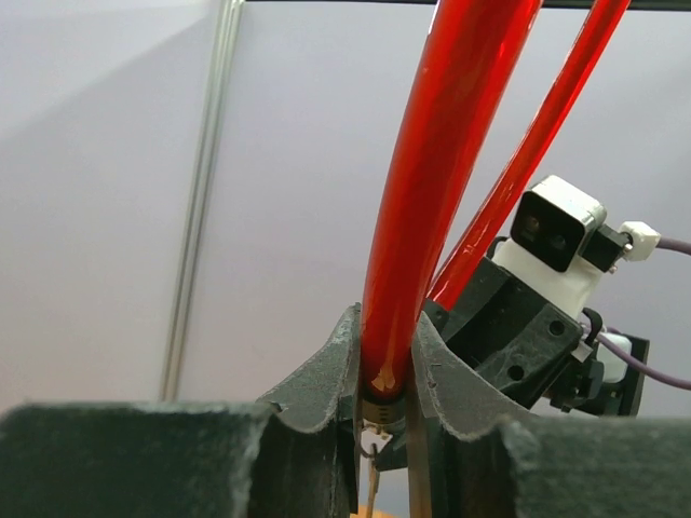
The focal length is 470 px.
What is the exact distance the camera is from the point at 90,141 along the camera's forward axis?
0.81 meters

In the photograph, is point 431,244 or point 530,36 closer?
point 431,244

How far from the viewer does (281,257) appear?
973mm

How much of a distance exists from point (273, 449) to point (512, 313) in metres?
0.23

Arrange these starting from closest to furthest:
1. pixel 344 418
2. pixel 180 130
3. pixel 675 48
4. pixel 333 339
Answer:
pixel 344 418
pixel 333 339
pixel 675 48
pixel 180 130

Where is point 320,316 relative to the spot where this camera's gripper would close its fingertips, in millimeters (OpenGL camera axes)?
(-62, -96, -789)

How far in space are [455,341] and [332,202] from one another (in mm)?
703

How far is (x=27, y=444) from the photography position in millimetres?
35

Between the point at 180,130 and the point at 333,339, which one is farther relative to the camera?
the point at 180,130

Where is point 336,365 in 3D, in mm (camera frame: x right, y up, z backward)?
(-2, -22, -97)

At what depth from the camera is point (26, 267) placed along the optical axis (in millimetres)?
750

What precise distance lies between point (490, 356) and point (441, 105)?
19.0cm

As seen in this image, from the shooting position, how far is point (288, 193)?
96.5 centimetres

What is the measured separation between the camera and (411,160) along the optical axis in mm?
78

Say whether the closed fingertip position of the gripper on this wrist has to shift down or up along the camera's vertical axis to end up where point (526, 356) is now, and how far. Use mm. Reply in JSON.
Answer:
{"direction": "down", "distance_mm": 30}

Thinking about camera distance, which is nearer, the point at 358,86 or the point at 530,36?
the point at 530,36

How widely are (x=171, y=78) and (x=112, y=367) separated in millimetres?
564

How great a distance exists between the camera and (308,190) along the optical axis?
94.9 centimetres

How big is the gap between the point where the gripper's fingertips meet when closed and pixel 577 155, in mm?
727

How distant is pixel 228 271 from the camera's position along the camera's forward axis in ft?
3.35

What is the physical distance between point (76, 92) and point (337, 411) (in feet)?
2.81

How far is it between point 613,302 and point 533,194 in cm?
59.8

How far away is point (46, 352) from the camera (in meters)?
0.81

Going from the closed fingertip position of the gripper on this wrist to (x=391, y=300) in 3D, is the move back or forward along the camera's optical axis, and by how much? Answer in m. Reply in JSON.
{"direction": "back", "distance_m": 0.052}

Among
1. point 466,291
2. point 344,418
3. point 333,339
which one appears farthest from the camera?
point 466,291

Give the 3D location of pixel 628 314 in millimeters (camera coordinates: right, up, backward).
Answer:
(463, -91, -717)

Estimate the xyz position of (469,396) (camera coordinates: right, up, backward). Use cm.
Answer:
(2.2, -2.4, -7.9)
